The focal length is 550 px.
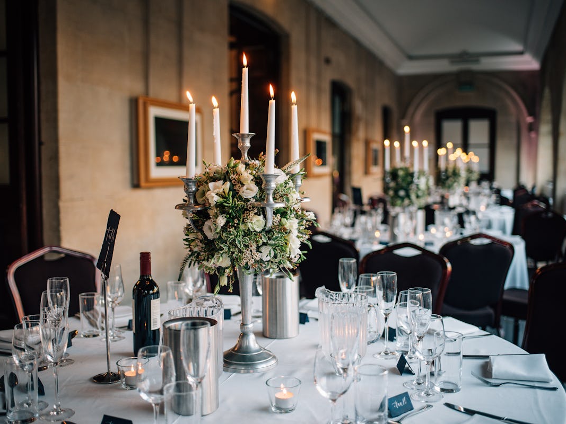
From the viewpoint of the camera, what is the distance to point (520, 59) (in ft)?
49.5

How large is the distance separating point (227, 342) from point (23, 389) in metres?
0.81

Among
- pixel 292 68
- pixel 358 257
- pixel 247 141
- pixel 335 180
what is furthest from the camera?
pixel 335 180

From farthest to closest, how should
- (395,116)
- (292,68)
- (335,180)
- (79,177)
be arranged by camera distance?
(395,116)
(335,180)
(292,68)
(79,177)

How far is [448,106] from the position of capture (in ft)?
53.6

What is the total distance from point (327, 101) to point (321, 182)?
156 centimetres

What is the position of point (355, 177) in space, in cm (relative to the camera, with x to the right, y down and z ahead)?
(162, -76, 1222)

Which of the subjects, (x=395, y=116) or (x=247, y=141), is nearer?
(x=247, y=141)

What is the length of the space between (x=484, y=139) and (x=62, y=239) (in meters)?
14.5

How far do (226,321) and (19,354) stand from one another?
103 centimetres

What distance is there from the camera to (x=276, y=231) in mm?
1795

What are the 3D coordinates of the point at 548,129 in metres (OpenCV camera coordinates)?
(7.04, -2.19, 14.54)

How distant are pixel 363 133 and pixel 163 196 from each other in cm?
818

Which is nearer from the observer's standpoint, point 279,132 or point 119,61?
point 119,61

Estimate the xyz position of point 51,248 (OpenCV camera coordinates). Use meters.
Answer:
(-1.24, 0.20, 2.96)

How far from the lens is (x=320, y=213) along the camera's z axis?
953cm

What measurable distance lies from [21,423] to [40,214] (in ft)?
9.91

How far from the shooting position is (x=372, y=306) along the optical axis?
1947mm

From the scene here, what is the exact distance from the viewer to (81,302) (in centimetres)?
213

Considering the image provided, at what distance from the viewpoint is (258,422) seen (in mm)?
1434

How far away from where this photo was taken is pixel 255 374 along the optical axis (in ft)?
5.85

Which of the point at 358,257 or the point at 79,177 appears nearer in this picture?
the point at 358,257

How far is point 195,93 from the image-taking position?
227 inches
